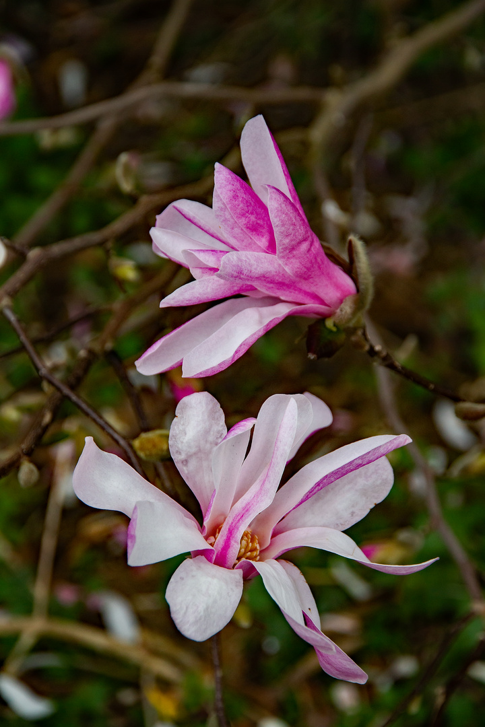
distance from camera to the brown branch at (399,367)?
A. 313 millimeters
B. 130 millimeters
C. 84 millimeters
D. 202 millimeters
Answer: A
Would you mind estimating how wide the pink petal at (219,335) is?
A. 29 millimeters
B. 19 millimeters
C. 74 millimeters
D. 47 millimeters
Answer: B
what length is the pink magnolia flower at (248,511)
A. 66 millimeters
B. 110 millimeters
C. 24 millimeters
D. 40 millimeters
Answer: B
Determine the length of the pink petal at (219,335).
A. 32 millimeters
B. 61 millimeters
Answer: B
Next, the distance between the pink petal at (219,335) and the white petal at (197,442).
A. 66 millimeters
B. 34 millimeters
C. 18 millimeters
D. 128 millimeters
Answer: B
